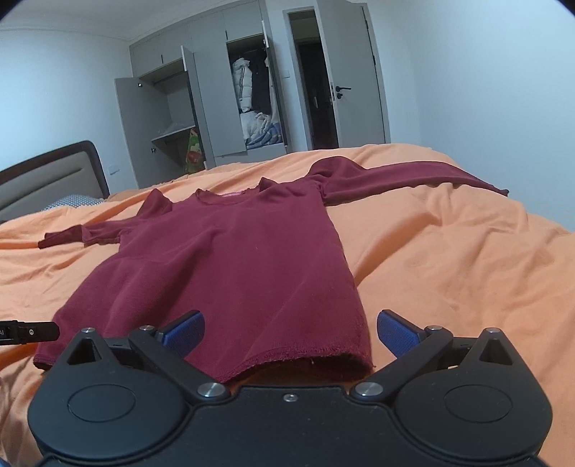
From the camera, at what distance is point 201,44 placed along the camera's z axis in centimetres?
234.0

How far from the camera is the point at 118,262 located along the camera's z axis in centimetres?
29.4

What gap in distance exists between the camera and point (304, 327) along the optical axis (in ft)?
0.561

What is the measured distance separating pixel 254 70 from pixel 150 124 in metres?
1.540

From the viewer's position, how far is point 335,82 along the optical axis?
1.993 metres

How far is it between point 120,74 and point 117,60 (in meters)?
0.227

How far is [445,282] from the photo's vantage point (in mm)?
213

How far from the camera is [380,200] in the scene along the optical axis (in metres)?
0.386

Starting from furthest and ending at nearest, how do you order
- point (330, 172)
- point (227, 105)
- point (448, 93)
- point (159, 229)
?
1. point (227, 105)
2. point (448, 93)
3. point (330, 172)
4. point (159, 229)

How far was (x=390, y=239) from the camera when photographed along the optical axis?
290 mm

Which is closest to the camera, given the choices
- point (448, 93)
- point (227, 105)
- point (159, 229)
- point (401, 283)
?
point (401, 283)

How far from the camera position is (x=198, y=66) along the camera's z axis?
2.475 metres

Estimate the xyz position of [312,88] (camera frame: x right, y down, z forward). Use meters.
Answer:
(0.319, -2.116, 3.137)

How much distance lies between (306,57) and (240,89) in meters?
1.135

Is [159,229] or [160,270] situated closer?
[160,270]

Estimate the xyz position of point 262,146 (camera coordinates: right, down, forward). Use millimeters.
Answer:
(-294, -1133, 2876)

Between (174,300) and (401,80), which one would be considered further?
(401,80)

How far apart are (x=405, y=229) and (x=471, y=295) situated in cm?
12.7

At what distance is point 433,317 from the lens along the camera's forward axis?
6.93 inches

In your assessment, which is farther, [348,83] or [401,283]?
[348,83]

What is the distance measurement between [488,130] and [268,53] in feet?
7.499

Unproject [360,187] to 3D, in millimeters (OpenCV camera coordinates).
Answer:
(126, -104, 455)

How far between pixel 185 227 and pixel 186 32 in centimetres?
329.6
